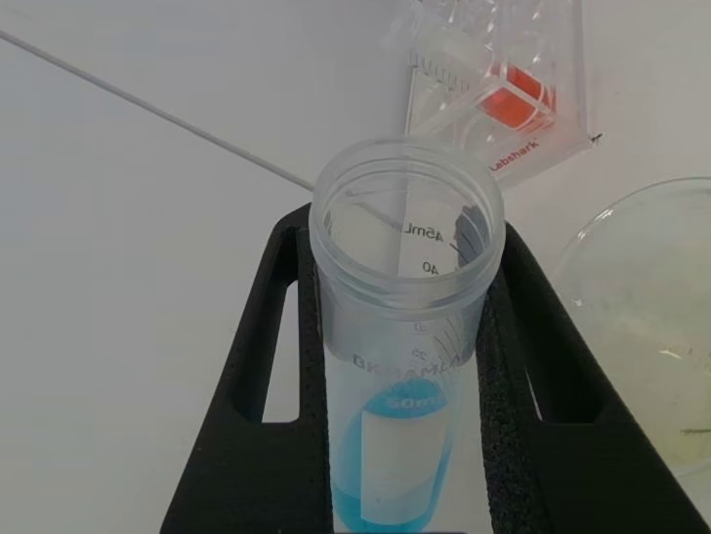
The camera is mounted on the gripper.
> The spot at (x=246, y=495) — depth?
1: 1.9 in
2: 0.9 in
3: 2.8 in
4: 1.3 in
3
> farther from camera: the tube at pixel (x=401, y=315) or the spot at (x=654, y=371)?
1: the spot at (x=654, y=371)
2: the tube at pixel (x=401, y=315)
1
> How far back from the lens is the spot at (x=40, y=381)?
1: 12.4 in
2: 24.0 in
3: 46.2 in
1
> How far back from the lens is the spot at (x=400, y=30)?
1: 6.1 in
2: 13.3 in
2
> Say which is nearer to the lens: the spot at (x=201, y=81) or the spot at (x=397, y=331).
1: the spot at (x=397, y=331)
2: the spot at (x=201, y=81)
1
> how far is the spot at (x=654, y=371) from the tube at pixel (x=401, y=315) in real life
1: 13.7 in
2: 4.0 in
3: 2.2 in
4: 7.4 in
4
